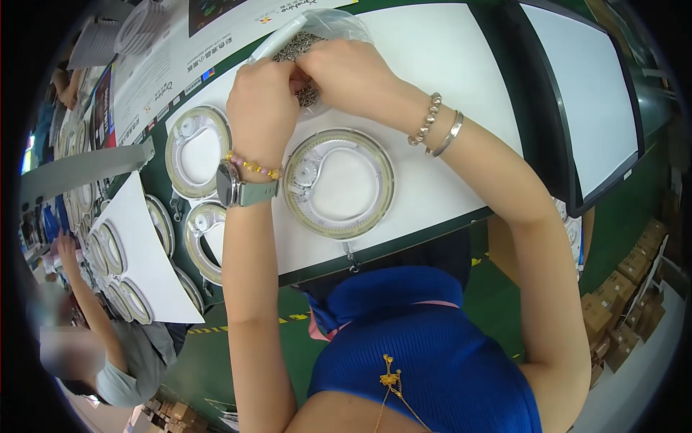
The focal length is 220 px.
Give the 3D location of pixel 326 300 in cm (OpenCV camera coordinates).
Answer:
(-6.7, 16.0, 43.2)

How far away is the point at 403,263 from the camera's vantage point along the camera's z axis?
389 millimetres

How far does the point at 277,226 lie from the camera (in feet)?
0.958

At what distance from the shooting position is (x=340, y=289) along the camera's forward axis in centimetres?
41.5

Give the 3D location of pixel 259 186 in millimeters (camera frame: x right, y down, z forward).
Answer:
(-80, -29, 164)

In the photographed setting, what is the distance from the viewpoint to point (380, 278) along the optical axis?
37.7 centimetres

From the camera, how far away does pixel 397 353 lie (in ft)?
0.634

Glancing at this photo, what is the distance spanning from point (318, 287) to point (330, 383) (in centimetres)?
27.9

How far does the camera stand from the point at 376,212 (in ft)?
0.844

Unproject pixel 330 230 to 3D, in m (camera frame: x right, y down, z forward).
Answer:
(-0.034, 0.009, 0.265)

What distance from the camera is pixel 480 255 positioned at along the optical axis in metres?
1.144

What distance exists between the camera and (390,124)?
0.170 meters

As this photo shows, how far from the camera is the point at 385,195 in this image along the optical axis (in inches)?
9.92
